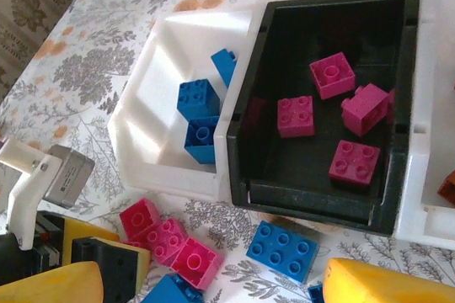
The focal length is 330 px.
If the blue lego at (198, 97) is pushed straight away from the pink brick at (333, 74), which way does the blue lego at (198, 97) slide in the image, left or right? left
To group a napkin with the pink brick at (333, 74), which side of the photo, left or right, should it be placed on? right
